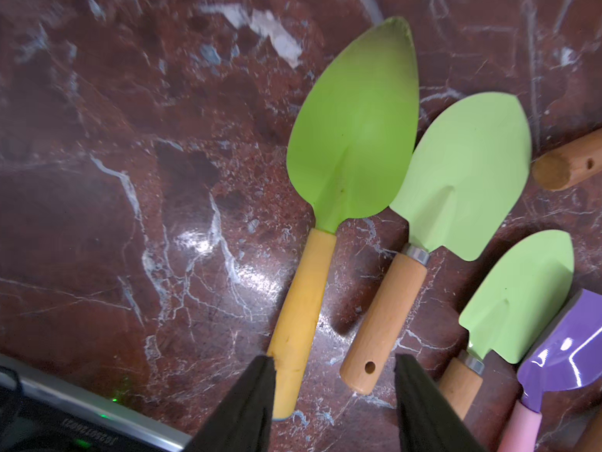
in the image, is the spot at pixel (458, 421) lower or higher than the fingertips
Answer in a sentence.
In the image, the spot at pixel (458, 421) appears lower than the fingertips.

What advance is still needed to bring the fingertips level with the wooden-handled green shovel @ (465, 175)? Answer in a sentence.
The along-axis distance from the fingertips to the wooden-handled green shovel @ (465, 175) works out to 4.0 in.

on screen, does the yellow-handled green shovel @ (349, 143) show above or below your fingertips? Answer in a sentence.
The yellow-handled green shovel @ (349, 143) appears above the fingertips in the camera image.

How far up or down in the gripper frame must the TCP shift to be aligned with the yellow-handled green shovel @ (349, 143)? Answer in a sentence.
The TCP, moving up or down in the tool frame to center on the yellow-handled green shovel @ (349, 143), needs to go 2.3 in up.

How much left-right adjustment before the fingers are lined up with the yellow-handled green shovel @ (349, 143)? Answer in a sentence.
Measured sideways from the fingers, the position of the yellow-handled green shovel @ (349, 143) is 0.4 in right.

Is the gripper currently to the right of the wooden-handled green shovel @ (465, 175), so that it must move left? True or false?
false

